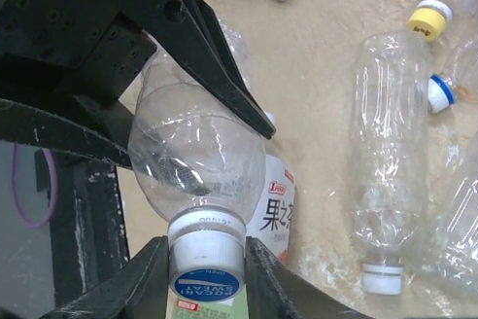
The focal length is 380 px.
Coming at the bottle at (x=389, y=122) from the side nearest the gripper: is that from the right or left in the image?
left

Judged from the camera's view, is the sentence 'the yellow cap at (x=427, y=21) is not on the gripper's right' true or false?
false

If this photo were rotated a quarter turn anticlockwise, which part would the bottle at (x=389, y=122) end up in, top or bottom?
top

